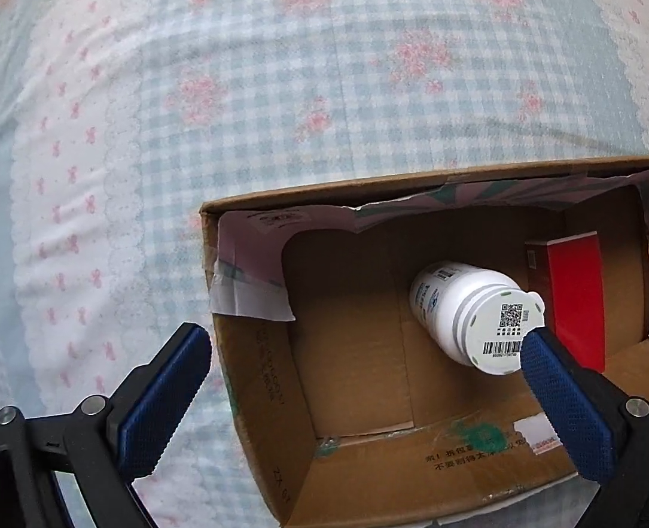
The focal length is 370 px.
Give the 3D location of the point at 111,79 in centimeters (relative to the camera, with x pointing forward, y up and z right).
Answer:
(23.6, 14.2, -17.9)

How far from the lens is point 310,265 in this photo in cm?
22.4

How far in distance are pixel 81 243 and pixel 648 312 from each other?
0.451 meters

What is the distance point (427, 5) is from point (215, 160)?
190 mm

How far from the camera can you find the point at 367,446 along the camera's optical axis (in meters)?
0.216

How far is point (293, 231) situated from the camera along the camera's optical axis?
21.2cm

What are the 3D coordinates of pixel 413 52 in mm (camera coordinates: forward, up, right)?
(218, 145, 59)

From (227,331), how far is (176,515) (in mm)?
241

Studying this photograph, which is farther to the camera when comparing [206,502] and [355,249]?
[206,502]

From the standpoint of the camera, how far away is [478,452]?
6.97 inches

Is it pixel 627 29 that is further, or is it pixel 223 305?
pixel 627 29

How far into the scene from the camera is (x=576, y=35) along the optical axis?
205mm

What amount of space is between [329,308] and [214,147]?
0.130m

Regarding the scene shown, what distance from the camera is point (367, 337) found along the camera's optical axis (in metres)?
0.225

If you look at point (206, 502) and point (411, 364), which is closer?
point (411, 364)

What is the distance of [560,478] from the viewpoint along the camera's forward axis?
0.136 m

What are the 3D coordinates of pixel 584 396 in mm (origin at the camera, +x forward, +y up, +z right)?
(67, -33, 60)

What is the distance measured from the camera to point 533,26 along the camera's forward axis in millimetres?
208

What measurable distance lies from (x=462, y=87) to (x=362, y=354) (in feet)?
0.618

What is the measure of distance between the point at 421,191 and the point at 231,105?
155 millimetres

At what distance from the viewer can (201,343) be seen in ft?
0.356
